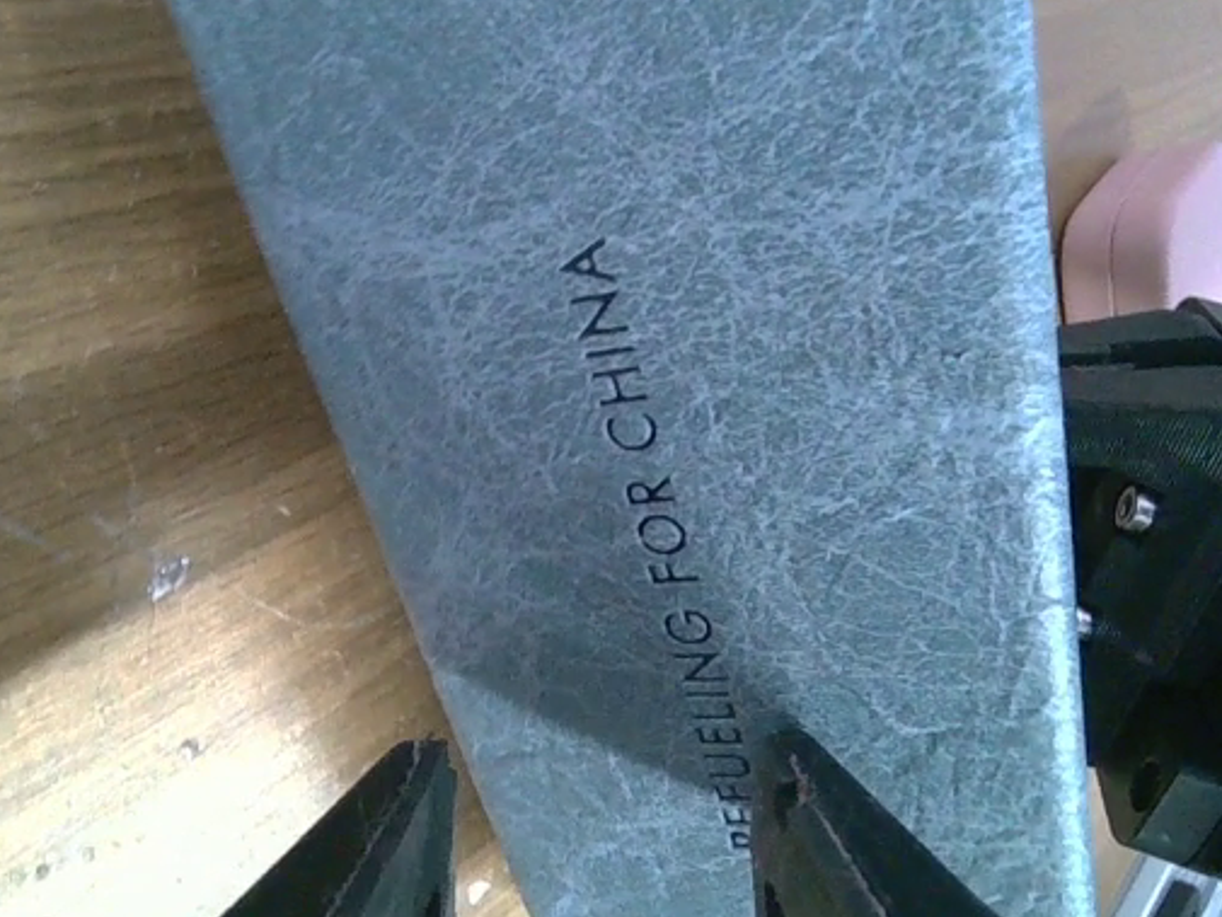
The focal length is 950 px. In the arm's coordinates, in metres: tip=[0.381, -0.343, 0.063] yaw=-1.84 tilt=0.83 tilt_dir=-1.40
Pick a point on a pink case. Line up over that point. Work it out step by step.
Pink case: pixel (1155, 240)
Spot straight below the gripper: (512, 755)
Error right in the picture ≈ 0.228 m
Error up in the picture ≈ 0.069 m
Picture right, in the arm's axes = (cos(yaw), sin(yaw)) = (cos(-1.84), sin(-1.84)) = (-0.266, -0.964)
Picture up, in the arm's axes = (-sin(yaw), cos(yaw)) = (0.964, -0.266)
Move = error right · picture right + error up · picture up = 0.228 · (-0.266, -0.964) + 0.069 · (0.964, -0.266) = (0.006, -0.238) m
Target = tip + move = (0.381, -0.343) + (0.006, -0.238) = (0.387, -0.581) m
Distance to move = √(0.006² + (-0.238)²) = 0.238 m
Lined up to begin with (within 0.02 m)? 0.238 ≥ 0.02, so no
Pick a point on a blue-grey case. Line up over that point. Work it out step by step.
Blue-grey case: pixel (637, 170)
Spot straight below the gripper: (512, 755)
Error right in the picture ≈ -0.006 m (as if seen from straight overhead; perspective puts the point's pixel right of the landing spot)
Error up in the picture ≈ 0.059 m
Picture right, in the arm's axes = (cos(yaw), sin(yaw)) = (cos(-1.84), sin(-1.84)) = (-0.266, -0.964)
Picture up, in the arm's axes = (-sin(yaw), cos(yaw)) = (0.964, -0.266)
Move = error right · picture right + error up · picture up = -0.006 · (-0.266, -0.964) + 0.059 · (0.964, -0.266) = (0.058, -0.010) m
Target = tip + move = (0.381, -0.343) + (0.058, -0.010) = (0.439, -0.353) m
Distance to move = √(0.058² + (-0.010)²) = 0.059 m
Lined up to begin with (within 0.02 m)? 0.059 ≥ 0.02, so no
